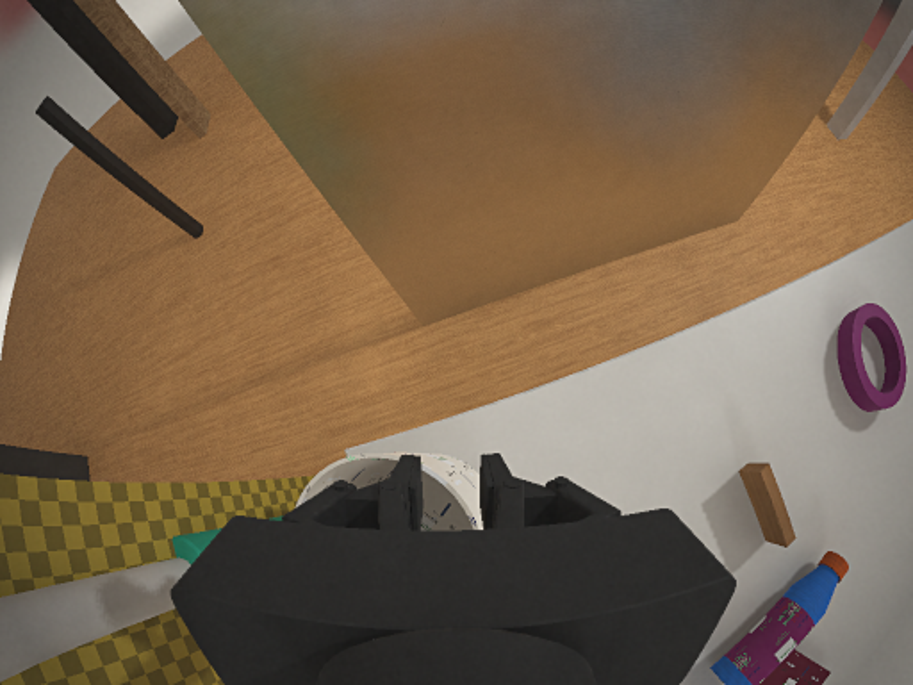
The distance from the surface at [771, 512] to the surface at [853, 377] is 158 mm.
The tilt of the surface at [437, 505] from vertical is 90°.
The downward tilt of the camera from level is 72°.
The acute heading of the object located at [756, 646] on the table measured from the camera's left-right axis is 38°.
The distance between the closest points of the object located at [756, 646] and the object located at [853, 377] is 137 mm.
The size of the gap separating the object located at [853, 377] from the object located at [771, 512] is 143 mm.
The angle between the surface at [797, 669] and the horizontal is 0°.
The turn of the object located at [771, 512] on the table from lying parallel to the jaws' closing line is 65°.
